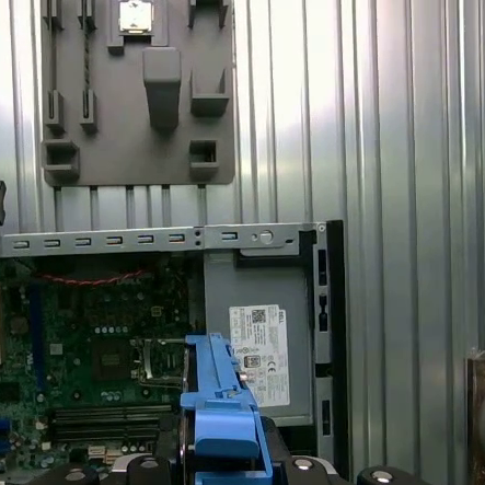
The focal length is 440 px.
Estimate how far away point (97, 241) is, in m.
0.306
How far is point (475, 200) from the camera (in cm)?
48.9
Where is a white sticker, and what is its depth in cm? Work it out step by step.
Pixel: (258, 327)
Opposite edges: (257, 305), (262, 406)
Apparent span = √((262 - 257)² + (406 - 305)²) = 101 px
True span ≈ 7.6 cm
Depth = focal length × true span / apparent span = 440 × 7.6 / 101 = 33.1 cm
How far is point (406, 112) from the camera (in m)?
0.485
